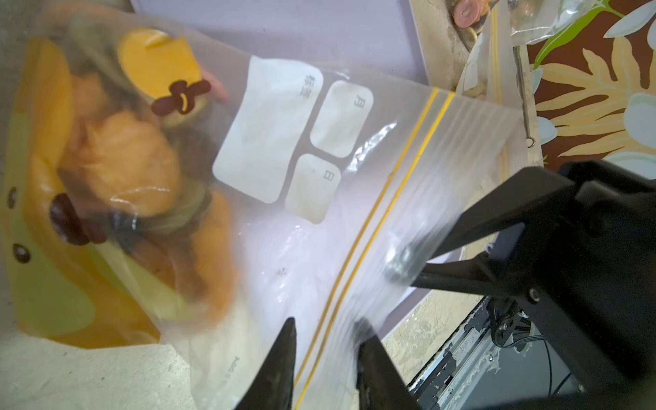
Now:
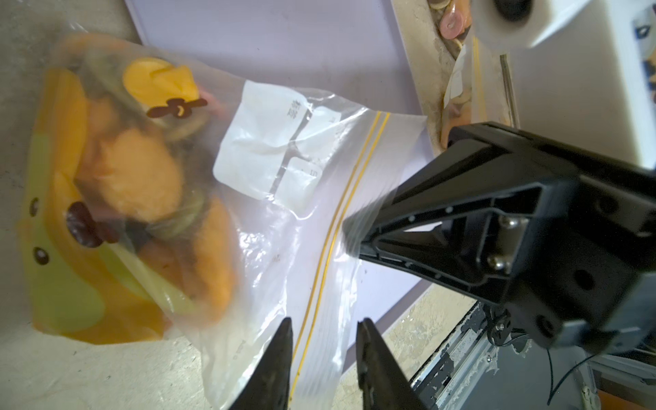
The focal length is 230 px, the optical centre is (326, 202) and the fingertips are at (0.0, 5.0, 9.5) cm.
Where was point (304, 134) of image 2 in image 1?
[321, 123]
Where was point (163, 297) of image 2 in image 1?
[152, 305]
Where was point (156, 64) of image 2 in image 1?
[152, 36]
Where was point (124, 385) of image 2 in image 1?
[119, 387]
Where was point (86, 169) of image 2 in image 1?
[71, 157]
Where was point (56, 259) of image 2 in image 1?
[38, 257]
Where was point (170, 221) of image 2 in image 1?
[166, 217]
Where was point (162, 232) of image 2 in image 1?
[156, 230]
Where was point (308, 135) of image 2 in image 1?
[326, 125]
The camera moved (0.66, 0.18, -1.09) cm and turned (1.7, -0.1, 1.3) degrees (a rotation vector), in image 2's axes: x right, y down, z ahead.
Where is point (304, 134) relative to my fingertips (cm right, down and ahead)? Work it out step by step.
Same point in image 1: (321, 123)
Lens distortion: small
Corrected for the turn = (321, 123) rotated by (-1.7, 0.1, -1.3) degrees = (320, 131)
Disparity in x = 320 - 304 = 16 px
Pixels from centre = 320 - 326 = -6 px
Depth = (focal length * move right - pixels from centre * move ahead) / disparity = (230 * 0.66 - (-6) * (-1.09)) / 16 = (151.8 - 6.54) / 16 = 145.26 / 16 = 9.1 cm
Right of the camera ~ -0.8 cm
Down from the camera ~ -2.5 cm
From the fingertips = (right, down, depth) - fingertips = (-0.8, -2.5, 9.1) - (0.0, 5.0, 9.5) = (-0.8, -7.5, -0.4) cm
Would the fingertips close on that exact spot? no
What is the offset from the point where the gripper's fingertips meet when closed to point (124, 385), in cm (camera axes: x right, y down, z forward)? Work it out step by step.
Same point in image 1: (119, 387)
Lens distortion: small
Corrected for the turn = (119, 387) rotated by (-1.7, 0.1, -1.3) degrees = (119, 403)
Disparity in y = 403 - 385 = 18 px
Pixels from centre = 403 - 202 = 201 px
Depth = (focal length * move down - pixels from centre * move ahead) / disparity = (230 * 0.18 - 201 * (-1.09)) / 18 = (41.4 - (-219.09)) / 18 = 260.49 / 18 = 14.5 cm
Right of the camera ~ -12.8 cm
Down from the camera ~ 10.9 cm
From the fingertips = (right, down, depth) - fingertips = (-12.8, 10.9, 14.5) - (0.0, 5.0, 9.5) = (-12.8, 5.9, 5.0) cm
Would the fingertips close on that exact spot? no
